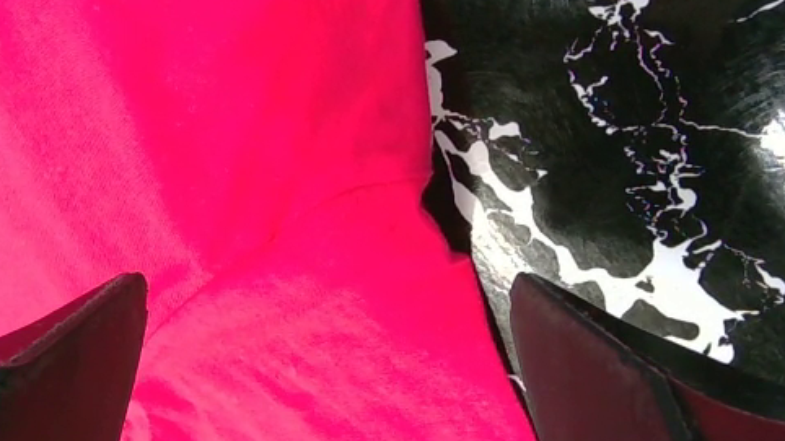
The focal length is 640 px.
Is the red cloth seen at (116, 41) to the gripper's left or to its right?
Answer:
Left.
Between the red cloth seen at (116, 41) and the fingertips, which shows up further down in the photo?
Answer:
The fingertips.
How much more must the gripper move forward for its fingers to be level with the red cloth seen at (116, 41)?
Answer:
8.3 cm.
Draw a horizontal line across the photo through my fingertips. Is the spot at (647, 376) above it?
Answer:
No.
